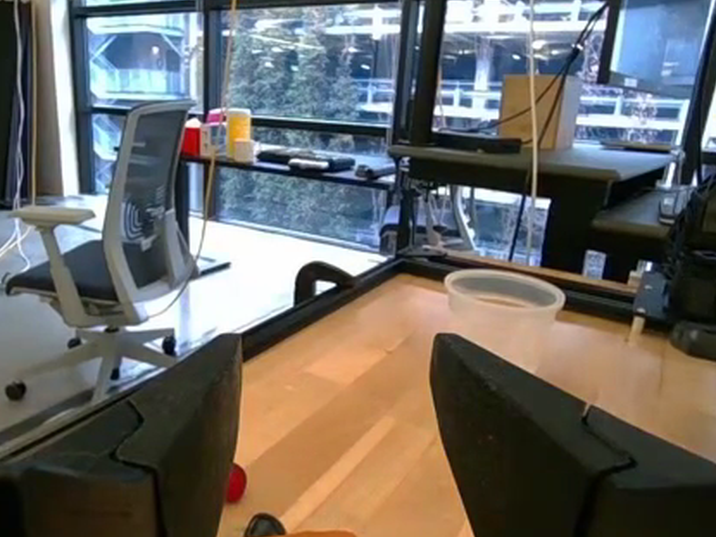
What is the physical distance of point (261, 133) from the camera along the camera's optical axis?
3.731 metres

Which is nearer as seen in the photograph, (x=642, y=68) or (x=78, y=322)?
(x=642, y=68)

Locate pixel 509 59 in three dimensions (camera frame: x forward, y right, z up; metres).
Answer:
(2.982, 0.771, 1.080)

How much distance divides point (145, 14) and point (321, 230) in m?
2.109

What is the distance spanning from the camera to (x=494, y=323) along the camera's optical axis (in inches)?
19.37

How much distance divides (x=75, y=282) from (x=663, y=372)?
1502 millimetres

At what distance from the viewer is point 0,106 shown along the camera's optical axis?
3.591 metres

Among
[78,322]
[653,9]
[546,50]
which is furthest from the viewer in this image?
[546,50]

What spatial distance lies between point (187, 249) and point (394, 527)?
68.59 inches

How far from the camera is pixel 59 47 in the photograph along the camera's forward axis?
3879mm

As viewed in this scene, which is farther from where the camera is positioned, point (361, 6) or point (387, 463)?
point (361, 6)

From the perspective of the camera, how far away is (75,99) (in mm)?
4234

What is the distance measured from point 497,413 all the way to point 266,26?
3880 millimetres

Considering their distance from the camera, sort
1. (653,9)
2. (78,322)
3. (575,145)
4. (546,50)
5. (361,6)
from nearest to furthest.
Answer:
1. (653,9)
2. (575,145)
3. (78,322)
4. (546,50)
5. (361,6)

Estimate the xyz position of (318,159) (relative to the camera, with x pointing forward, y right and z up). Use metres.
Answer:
(2.225, -0.165, 0.434)

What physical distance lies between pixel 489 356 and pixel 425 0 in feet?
3.900

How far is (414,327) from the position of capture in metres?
0.634

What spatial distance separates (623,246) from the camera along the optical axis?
3.230 feet

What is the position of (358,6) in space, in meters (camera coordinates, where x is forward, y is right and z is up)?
(3.324, -0.009, 1.561)

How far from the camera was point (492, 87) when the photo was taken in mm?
3040

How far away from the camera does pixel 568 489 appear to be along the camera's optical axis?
68 mm

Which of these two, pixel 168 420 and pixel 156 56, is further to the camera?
pixel 156 56

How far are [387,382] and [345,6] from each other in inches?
129.91
